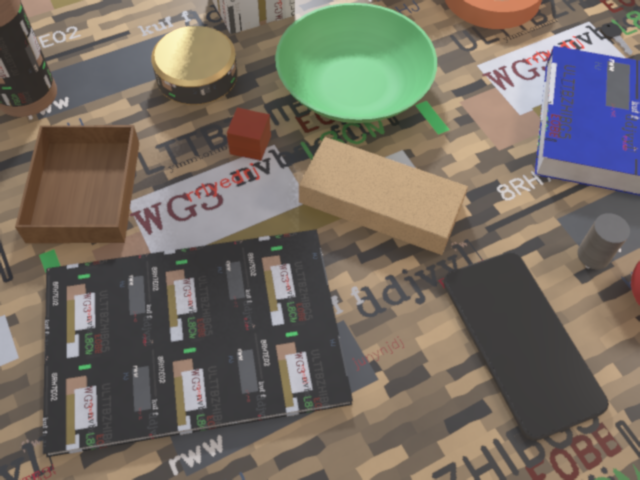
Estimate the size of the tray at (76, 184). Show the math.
Actual span ≈ 9.5 cm
Edges: (25, 184), (133, 184)
Span in pixels = 133 - 25 = 108 px
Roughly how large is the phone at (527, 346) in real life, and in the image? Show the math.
Actual span ≈ 15.6 cm
Edges: (482, 261), (570, 427)
Span in pixels = √((570 - 482)² + (427 - 261)²) = 188 px
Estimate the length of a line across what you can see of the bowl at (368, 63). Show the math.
Actual span ≈ 16.1 cm
Edges: (276, 63), (436, 63)
Span in pixels = 436 - 276 = 160 px
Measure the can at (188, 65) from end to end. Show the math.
Actual span ≈ 8.2 cm
Edges: (154, 72), (235, 58)
Span in pixels = √((235 - 154)² + (72 - 58)²) = 82 px
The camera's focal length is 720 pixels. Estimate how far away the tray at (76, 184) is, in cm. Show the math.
Depth = focal length × actual span / span in pixels = 720 × 9.5 / 108 = 63.3 cm
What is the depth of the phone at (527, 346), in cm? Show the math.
Depth = focal length × actual span / span in pixels = 720 × 15.6 / 188 = 59.7 cm
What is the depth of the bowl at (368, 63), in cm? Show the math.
Depth = focal length × actual span / span in pixels = 720 × 16.1 / 160 = 72.5 cm
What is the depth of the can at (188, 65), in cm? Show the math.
Depth = focal length × actual span / span in pixels = 720 × 8.2 / 82 = 72.0 cm
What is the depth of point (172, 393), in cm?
56.3
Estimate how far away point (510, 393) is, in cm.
56.9
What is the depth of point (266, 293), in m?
0.61
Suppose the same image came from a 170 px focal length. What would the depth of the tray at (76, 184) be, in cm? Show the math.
Depth = focal length × actual span / span in pixels = 170 × 9.5 / 108 = 15.0 cm
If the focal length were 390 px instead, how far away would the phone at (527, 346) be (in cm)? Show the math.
Depth = focal length × actual span / span in pixels = 390 × 15.6 / 188 = 32.4 cm
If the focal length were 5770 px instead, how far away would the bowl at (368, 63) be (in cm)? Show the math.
Depth = focal length × actual span / span in pixels = 5770 × 16.1 / 160 = 580.6 cm
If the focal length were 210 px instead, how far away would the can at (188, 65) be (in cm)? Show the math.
Depth = focal length × actual span / span in pixels = 210 × 8.2 / 82 = 21.0 cm
